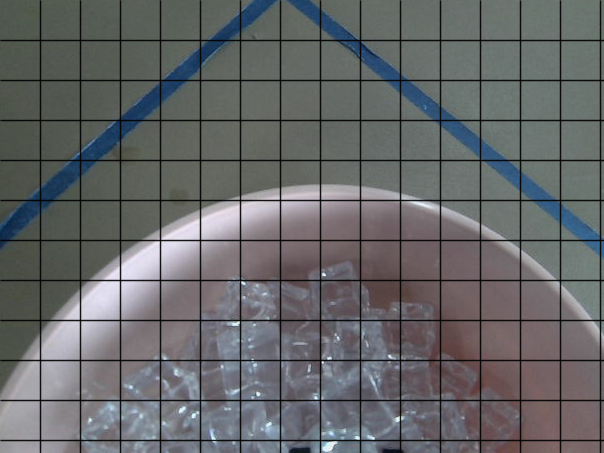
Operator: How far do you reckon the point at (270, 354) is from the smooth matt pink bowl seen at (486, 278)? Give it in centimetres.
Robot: I get 8.8 cm.
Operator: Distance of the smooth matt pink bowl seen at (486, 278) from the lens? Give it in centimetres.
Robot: The camera is 17.0 cm from the smooth matt pink bowl seen at (486, 278).
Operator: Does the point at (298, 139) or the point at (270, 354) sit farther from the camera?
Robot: The point at (298, 139), I'd say.
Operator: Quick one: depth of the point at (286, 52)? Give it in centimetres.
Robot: I'd estimate 26.8 cm.
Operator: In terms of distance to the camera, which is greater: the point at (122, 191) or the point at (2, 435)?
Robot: I think the point at (122, 191).
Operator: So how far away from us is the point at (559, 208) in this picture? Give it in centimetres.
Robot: I'd estimate 26.6 cm.
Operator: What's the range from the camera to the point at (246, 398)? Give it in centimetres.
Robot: It's 17.6 cm away.
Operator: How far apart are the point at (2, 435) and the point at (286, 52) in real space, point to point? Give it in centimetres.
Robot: I get 22.4 cm.
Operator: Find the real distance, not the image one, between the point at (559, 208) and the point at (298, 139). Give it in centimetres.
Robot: Roughly 15.7 cm.
